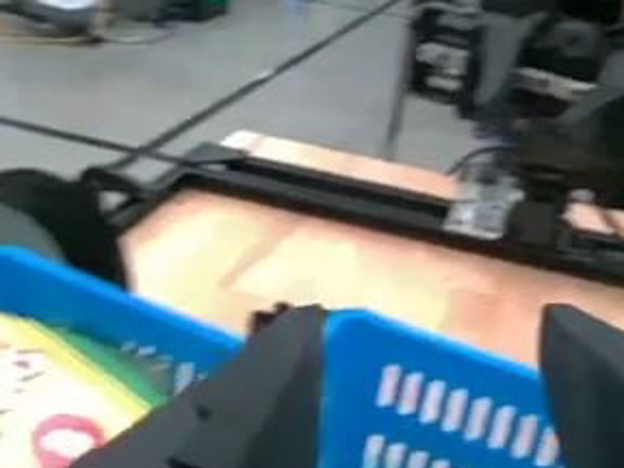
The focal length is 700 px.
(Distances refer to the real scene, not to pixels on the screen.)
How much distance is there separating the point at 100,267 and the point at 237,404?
323 mm

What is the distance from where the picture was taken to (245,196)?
2.398ft

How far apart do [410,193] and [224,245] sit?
0.210 metres

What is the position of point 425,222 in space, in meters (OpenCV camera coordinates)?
(0.113, -0.012, 0.688)

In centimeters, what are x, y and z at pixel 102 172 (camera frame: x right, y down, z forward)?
(-19.8, -6.0, 68.6)

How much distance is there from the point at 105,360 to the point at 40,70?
150.42 inches

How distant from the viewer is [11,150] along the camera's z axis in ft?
9.221

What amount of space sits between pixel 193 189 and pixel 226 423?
68.4 centimetres

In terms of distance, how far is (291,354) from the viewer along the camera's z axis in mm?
87

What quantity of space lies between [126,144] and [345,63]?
68.11 inches

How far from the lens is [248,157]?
2.582 ft

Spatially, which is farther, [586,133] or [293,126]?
[293,126]

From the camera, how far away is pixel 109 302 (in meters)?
0.217

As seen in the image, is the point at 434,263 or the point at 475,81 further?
the point at 434,263

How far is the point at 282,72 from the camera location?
12.973ft

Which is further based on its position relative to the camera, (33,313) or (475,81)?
(475,81)

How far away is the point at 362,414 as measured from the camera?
0.719 ft

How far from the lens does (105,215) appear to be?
372 millimetres

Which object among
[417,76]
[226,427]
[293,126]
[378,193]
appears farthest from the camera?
[293,126]

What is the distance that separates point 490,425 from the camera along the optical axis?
0.669 ft

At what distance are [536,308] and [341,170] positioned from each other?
0.992 ft

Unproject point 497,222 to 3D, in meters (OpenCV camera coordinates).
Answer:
(0.184, -0.012, 0.683)

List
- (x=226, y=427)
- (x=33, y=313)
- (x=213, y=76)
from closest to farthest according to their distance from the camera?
(x=226, y=427), (x=33, y=313), (x=213, y=76)
